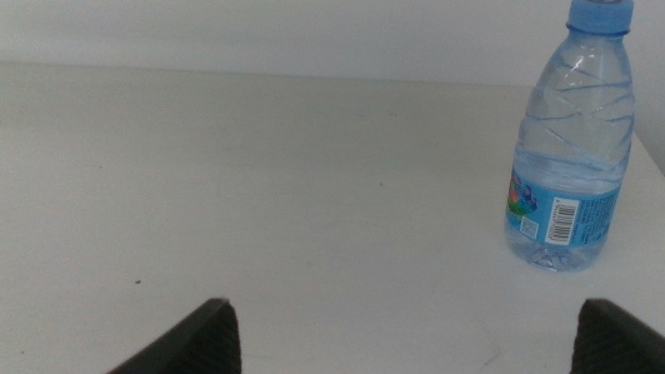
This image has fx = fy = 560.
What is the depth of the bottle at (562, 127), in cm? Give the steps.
Real span ≈ 6.0 cm
Endpoints: (522, 119), (628, 142)
Apparent span = √((628 − 522)² + (142 − 119)²) = 108 px
Distance from the camera = focal length × real span / apparent span = 560 × 6.0 / 108 = 31.1 cm
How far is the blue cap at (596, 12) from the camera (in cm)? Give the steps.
Real span ≈ 3.0 cm
Endpoints: (570, 9), (630, 17)
Apparent span = √((630 − 570)² + (17 − 9)²) = 61 px
Distance from the camera = focal length × real span / apparent span = 560 × 3.0 / 61 = 27.5 cm
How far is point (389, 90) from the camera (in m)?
0.606
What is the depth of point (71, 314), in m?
0.325
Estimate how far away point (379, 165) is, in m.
0.475
